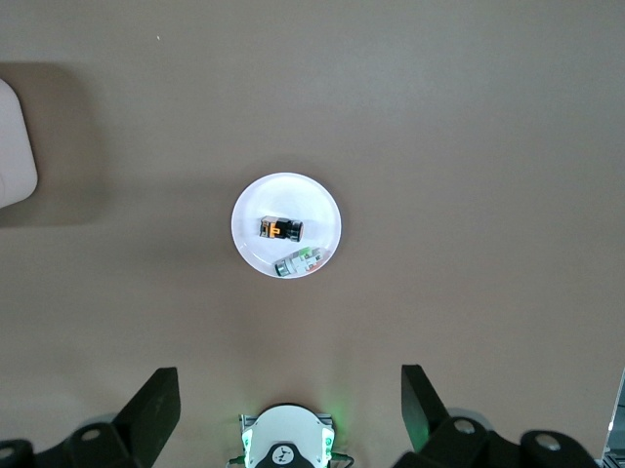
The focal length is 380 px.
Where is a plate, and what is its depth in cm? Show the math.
Location: (289, 195)
Edge pixels: (231, 225), (341, 225)
Size in pixels = 341 - 231 = 110 px
Real size: about 18.4 cm
Distance from the camera = focal length * real size / size in pixels = 380 * 18.4 / 110 = 63.6 cm
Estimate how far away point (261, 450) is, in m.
0.690
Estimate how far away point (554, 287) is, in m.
0.689
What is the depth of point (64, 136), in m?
0.604
